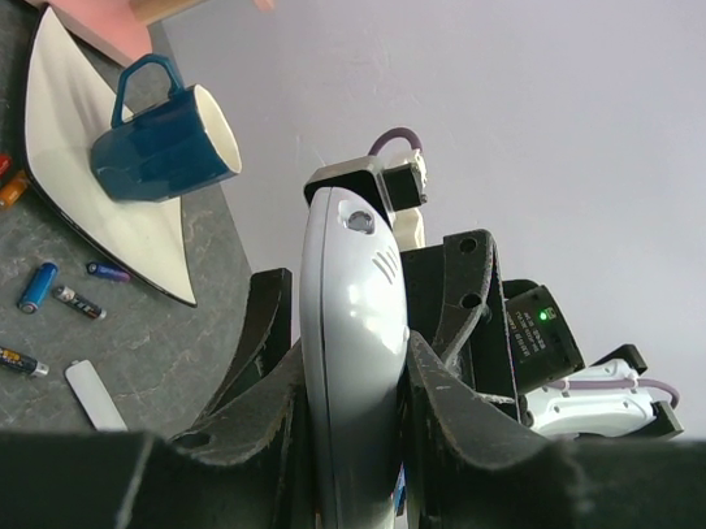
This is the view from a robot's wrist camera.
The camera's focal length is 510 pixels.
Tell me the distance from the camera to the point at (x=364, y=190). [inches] 10.5
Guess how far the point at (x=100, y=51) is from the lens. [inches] 21.6
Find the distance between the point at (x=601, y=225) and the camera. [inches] 31.2
